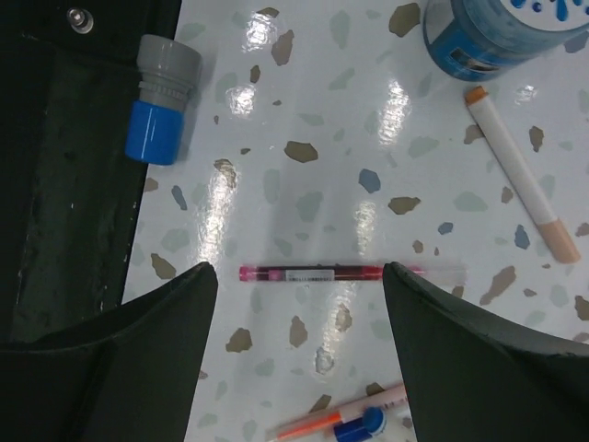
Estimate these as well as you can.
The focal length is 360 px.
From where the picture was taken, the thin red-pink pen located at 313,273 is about 8.9 inches away.
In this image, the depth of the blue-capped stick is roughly 7.7 inches.
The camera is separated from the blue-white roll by 6.1 inches.
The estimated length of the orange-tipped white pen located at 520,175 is 4.9 inches.
